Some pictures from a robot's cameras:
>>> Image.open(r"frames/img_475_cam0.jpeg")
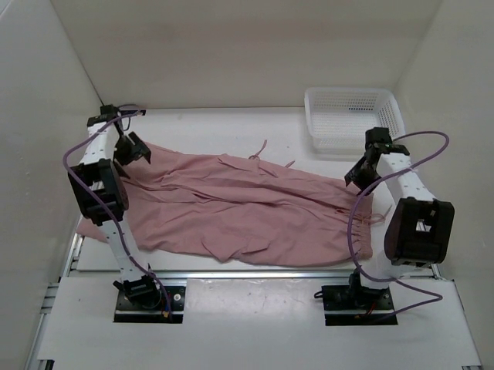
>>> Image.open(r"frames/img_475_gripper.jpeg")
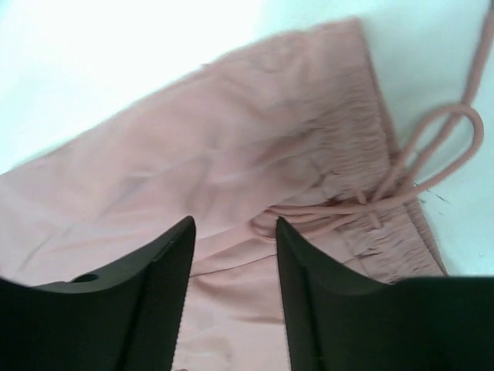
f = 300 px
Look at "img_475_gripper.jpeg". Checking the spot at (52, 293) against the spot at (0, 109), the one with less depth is the spot at (52, 293).
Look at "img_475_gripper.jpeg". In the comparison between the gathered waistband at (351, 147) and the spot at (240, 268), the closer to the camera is the gathered waistband at (351, 147).
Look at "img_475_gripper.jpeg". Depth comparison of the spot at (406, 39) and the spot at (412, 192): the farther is the spot at (412, 192).
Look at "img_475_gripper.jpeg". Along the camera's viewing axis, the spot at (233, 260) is 25.0 cm out.
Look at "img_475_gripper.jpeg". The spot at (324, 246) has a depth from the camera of 22.6 cm.
